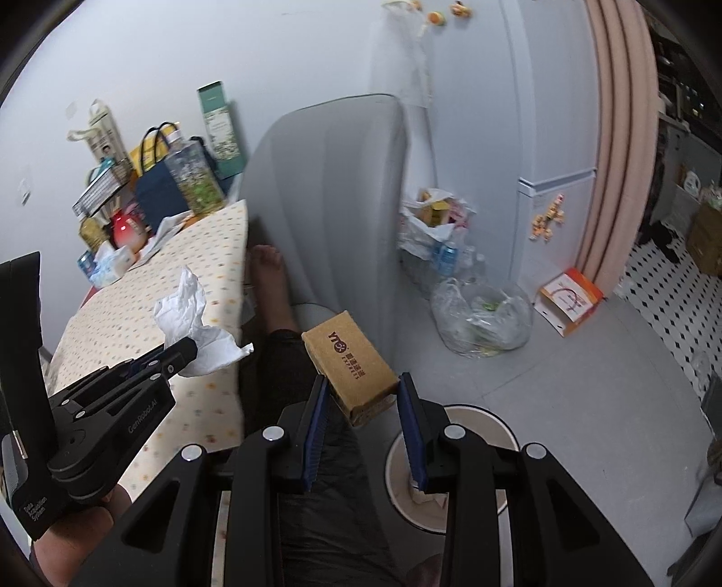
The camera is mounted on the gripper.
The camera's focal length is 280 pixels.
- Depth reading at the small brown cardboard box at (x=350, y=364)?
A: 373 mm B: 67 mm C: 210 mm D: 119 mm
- D
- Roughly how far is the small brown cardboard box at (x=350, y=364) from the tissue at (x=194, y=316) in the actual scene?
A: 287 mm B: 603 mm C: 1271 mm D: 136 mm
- D
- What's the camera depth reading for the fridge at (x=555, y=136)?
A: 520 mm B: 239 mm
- A
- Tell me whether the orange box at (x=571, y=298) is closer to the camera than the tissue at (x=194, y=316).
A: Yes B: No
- B
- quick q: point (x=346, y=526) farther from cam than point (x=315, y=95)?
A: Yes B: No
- B
